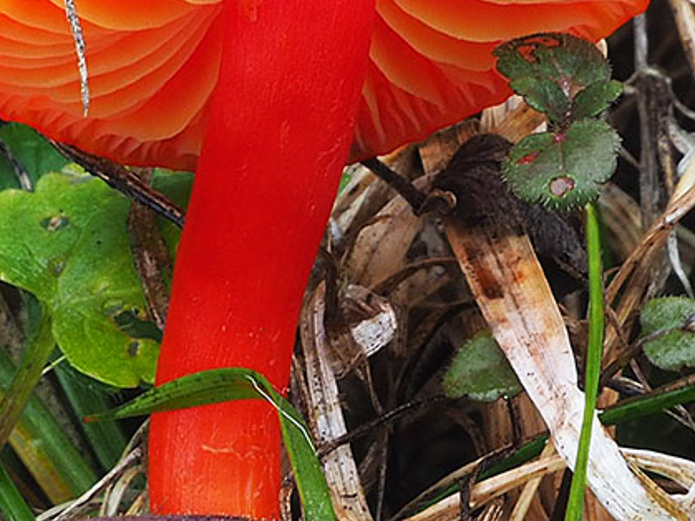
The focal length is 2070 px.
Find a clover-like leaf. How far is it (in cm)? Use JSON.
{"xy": [72, 269], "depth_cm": 14.2}
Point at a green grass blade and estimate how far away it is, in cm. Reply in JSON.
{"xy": [578, 473], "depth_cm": 12.1}
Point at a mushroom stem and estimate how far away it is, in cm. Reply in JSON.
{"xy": [249, 327], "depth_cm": 13.1}
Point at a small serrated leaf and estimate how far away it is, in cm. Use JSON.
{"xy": [563, 165], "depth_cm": 12.7}
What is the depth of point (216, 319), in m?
0.13
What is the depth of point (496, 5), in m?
0.14
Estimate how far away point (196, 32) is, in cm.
13.7
